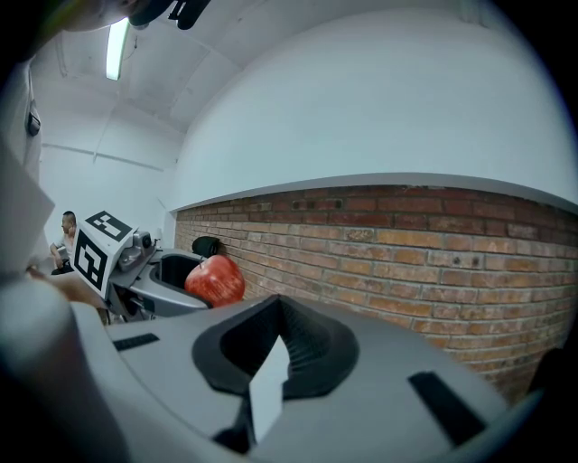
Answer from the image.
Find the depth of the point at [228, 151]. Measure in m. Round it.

0.76 meters

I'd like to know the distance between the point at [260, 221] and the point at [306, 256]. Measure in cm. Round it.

33 centimeters

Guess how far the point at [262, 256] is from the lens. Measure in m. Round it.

0.72 meters

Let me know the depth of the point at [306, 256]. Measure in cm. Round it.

57 centimeters

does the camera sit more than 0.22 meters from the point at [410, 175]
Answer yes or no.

Yes

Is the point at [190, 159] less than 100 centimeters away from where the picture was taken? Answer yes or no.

No

